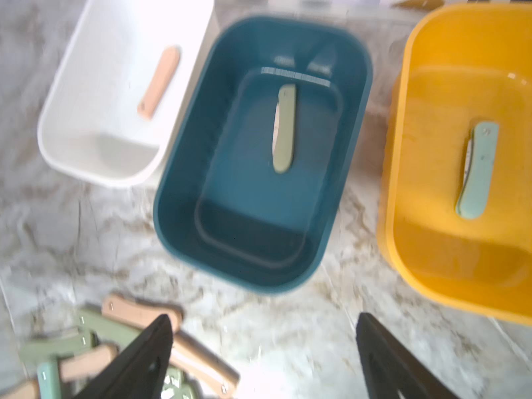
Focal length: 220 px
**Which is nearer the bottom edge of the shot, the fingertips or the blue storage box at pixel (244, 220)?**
The fingertips are closer to the bottom edge than the blue storage box at pixel (244, 220).

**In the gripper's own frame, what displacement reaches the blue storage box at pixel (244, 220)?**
Move the gripper 0.026 m to the left, 0.051 m down and 0.161 m forward.

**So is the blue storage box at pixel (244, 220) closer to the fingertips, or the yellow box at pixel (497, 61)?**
The blue storage box is the nearer one.

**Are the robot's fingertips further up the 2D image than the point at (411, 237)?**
No.

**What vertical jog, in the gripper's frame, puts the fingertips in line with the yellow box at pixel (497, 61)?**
The gripper's vertical error to the yellow box at pixel (497, 61), expressed in its own frame, is 0.102 m up.

